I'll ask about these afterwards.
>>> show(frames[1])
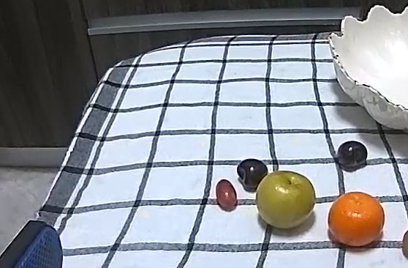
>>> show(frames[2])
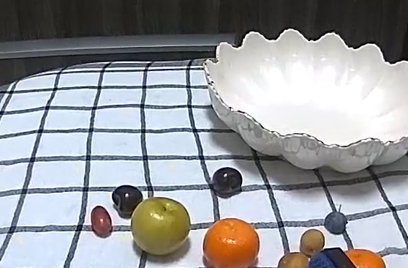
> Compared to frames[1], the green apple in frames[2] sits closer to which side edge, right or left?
left
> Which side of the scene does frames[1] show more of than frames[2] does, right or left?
left
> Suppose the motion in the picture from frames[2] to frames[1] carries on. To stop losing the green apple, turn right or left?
right
